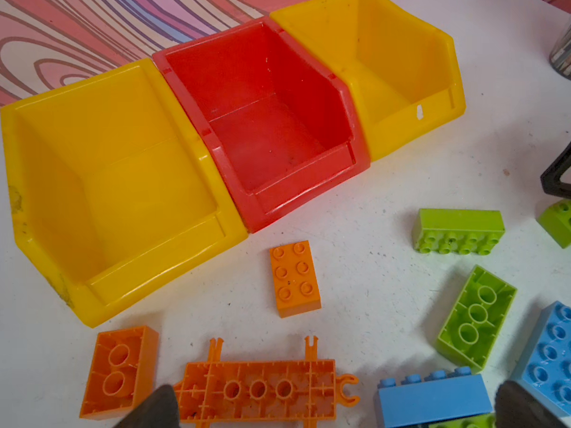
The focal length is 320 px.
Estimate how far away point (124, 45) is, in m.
0.430
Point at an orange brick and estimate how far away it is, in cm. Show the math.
Location: (295, 278)
Edge pixels: (273, 283), (315, 275)
Apparent span = √((315 - 273)² + (283 - 275)²) = 43 px
Physical span ≈ 3.2 cm
Depth = focal length · physical span / apparent span = 320 · 3.2 / 43 = 23.8 cm
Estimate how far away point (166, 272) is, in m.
0.228
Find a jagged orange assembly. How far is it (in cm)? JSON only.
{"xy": [257, 390], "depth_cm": 20.2}
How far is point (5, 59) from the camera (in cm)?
37.8
